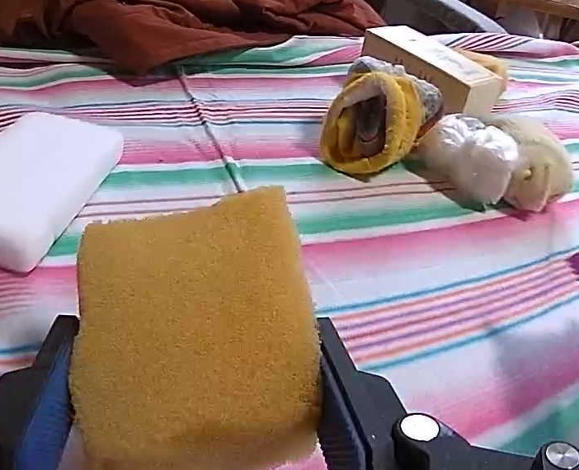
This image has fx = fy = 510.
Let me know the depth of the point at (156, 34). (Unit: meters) 0.314 meters.
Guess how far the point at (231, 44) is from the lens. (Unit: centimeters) 34.5 centimeters.
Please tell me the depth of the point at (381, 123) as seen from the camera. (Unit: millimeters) 270 millimeters.
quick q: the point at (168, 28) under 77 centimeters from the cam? Yes.
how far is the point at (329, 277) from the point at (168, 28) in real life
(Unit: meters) 0.215 meters.
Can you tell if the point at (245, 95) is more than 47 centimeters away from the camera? No.
